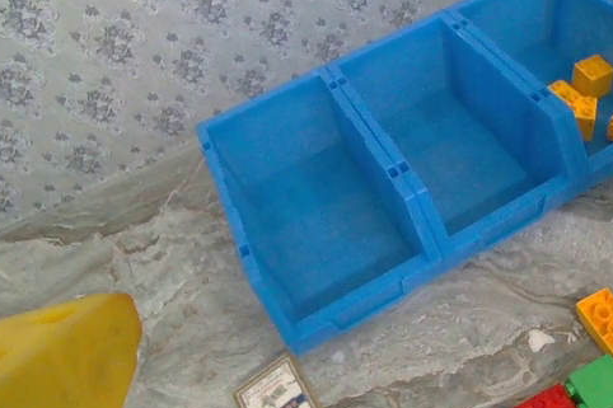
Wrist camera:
Splitting the image down the middle and listing items per half, on which half's list, right or left, does the smaller green brick at pixel [598, 385] not appear?
=> Left
If the wrist camera rolled 180 degrees about its lens axis, on which side of the small printed card at pixel [276, 403] would the smaller green brick at pixel [598, 385] appear, left or right?
=> Left
